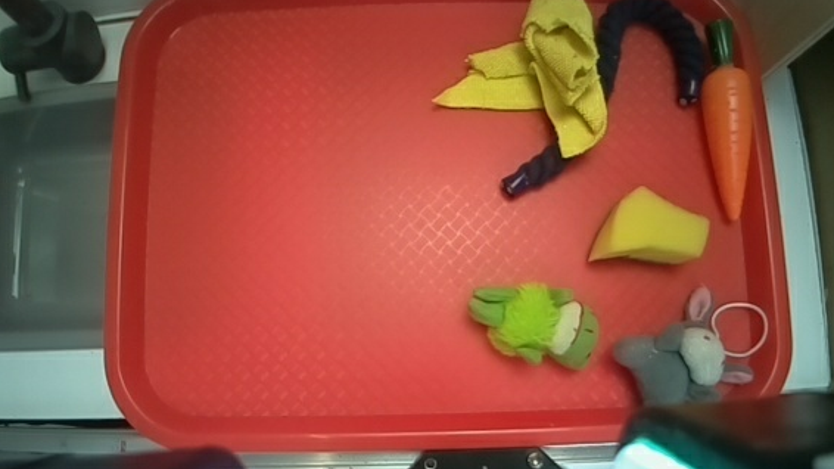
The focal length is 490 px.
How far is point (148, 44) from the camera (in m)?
0.294
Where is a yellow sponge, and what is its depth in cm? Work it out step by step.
Pixel: (652, 227)
Edges: (604, 223), (709, 227)
Span in pixels = √((709 − 604)² + (227 − 223)²) = 105 px
Real span ≈ 6.4 cm
Depth = focal length × real span / span in pixels = 490 × 6.4 / 105 = 29.9 cm
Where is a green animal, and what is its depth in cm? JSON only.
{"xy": [535, 323], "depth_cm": 27.1}
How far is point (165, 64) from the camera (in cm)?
30.5
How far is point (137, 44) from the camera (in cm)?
28.9
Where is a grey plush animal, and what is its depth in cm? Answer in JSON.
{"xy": [680, 356], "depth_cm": 27.3}
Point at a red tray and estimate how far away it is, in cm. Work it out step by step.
Pixel: (291, 213)
Edges: (109, 211), (777, 203)
Span in pixels = √((777 − 109)² + (211 − 203)²) = 668 px
Real span ≈ 40.4 cm
Depth = focal length × real span / span in pixels = 490 × 40.4 / 668 = 29.6 cm
